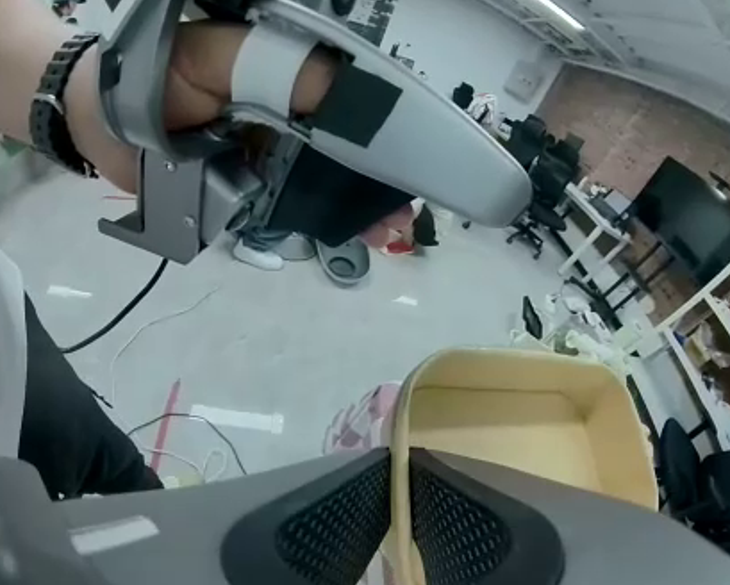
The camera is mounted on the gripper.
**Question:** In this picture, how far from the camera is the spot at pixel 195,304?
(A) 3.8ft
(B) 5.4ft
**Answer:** (A)

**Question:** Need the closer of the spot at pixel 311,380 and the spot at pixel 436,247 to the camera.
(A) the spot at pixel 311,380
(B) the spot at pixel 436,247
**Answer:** (A)

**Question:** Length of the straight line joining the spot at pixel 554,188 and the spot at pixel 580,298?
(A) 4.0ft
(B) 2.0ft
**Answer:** (A)

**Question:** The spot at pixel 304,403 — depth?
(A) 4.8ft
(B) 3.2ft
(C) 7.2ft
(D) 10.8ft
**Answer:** (B)

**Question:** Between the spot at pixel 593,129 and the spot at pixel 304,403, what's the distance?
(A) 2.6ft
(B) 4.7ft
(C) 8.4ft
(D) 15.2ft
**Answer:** (D)

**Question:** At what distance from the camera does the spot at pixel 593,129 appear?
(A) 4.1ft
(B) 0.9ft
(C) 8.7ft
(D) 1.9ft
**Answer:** (C)

